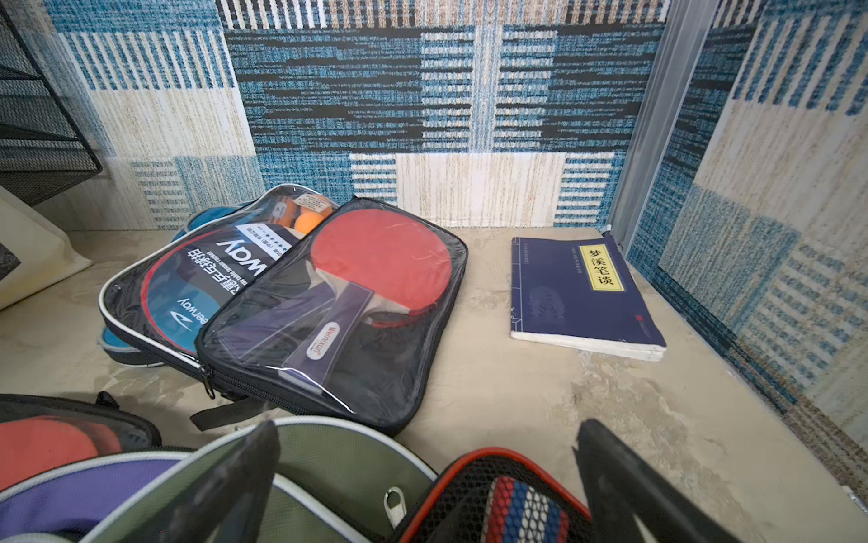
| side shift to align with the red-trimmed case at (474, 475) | right by 0.020 m |
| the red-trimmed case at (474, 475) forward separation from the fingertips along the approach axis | 0.022 m |
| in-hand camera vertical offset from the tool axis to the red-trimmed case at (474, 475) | down by 0.051 m |
